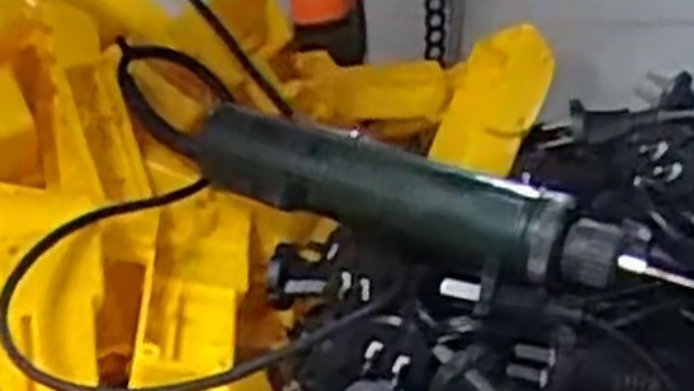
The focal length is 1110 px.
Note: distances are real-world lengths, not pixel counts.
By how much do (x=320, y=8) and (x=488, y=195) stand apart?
0.48 meters

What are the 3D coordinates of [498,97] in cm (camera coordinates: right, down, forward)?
(9.3, -6.0, 68.7)

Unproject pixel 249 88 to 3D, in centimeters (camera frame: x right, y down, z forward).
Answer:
(-6.1, -6.7, 70.6)

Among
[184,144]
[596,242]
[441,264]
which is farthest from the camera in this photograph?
[184,144]

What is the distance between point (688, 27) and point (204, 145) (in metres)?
0.43

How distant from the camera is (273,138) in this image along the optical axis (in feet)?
1.87

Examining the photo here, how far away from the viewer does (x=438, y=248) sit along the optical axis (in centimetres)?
54.8

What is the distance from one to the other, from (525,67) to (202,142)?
0.657ft

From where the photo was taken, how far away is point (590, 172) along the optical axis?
0.59m

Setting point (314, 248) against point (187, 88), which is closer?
point (314, 248)

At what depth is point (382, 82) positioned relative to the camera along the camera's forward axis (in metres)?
0.71

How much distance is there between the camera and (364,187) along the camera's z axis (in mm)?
551

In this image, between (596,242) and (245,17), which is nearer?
(596,242)

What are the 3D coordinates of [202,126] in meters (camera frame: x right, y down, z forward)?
(-0.078, -0.038, 0.605)

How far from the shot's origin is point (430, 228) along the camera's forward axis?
21.38 inches

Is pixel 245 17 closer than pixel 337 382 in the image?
No

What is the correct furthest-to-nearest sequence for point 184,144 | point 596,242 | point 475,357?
point 184,144 → point 596,242 → point 475,357

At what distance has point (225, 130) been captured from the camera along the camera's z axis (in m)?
0.59

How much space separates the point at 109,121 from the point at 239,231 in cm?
10.0

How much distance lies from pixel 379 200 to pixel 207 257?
109mm

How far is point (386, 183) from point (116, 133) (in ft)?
0.58

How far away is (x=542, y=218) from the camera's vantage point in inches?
19.99

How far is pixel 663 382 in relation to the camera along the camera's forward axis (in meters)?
0.46
